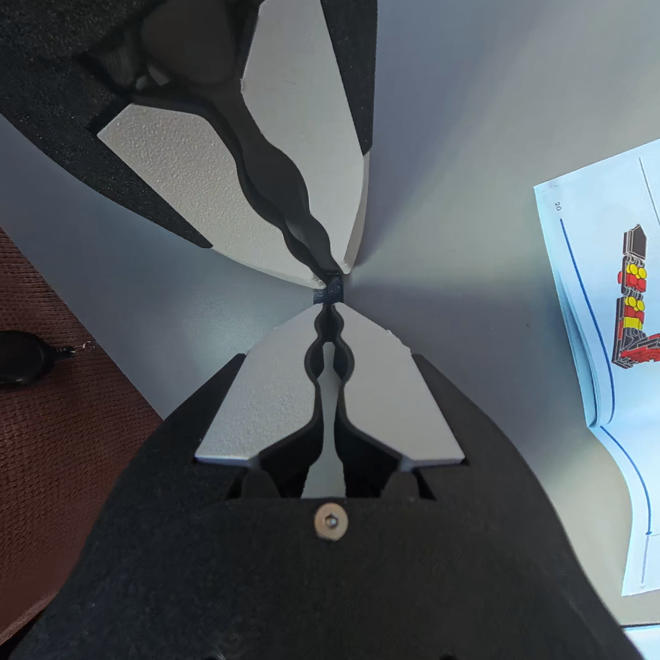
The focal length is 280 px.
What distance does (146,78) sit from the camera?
77 millimetres

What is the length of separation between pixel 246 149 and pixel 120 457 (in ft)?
0.655

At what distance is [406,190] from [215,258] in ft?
0.345

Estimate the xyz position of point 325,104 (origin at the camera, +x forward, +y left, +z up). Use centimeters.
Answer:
(7.8, 0.1, 6.3)

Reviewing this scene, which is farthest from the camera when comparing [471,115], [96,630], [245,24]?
[471,115]

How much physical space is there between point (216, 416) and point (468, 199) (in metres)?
0.147

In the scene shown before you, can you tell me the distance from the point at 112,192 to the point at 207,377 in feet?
0.349

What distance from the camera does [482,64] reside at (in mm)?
126

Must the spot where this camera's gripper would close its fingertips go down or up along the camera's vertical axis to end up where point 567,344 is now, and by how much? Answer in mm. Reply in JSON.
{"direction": "down", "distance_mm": 18}

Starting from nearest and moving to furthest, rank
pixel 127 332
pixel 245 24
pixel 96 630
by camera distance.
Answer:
pixel 96 630
pixel 245 24
pixel 127 332

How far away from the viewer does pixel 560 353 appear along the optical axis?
15.0 cm

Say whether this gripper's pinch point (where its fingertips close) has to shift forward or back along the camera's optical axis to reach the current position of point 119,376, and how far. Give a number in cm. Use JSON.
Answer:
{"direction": "forward", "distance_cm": 3.0}

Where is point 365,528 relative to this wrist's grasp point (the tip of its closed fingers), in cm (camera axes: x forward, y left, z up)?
(-9.5, -0.7, -4.5)

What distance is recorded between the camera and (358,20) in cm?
6.7

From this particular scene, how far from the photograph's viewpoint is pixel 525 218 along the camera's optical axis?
13.8 cm

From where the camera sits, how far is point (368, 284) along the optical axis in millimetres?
148

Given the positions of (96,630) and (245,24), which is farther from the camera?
(245,24)

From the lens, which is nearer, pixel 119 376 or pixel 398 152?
pixel 398 152

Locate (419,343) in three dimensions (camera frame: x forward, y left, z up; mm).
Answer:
(153, -49, -7)

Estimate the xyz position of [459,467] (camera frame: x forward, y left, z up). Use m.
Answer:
(0.063, -0.029, -0.031)

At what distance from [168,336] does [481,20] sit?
0.216m

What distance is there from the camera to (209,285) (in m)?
0.152

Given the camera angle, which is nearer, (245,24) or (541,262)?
(245,24)

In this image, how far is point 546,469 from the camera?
0.535ft

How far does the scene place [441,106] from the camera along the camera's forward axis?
0.130 metres

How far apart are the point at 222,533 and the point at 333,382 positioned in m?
0.114

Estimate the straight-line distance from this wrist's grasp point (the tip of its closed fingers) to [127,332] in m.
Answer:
0.118
